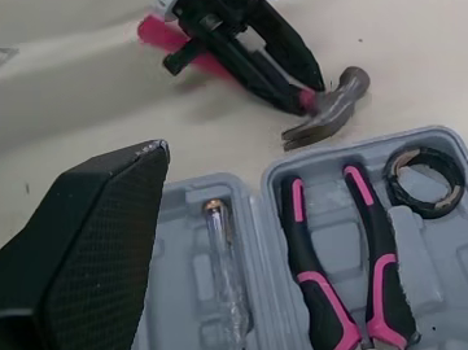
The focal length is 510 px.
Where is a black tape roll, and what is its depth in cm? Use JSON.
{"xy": [440, 162], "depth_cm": 30.1}
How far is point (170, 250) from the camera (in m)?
0.279
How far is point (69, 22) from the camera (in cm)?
42.9
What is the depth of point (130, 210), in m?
0.081
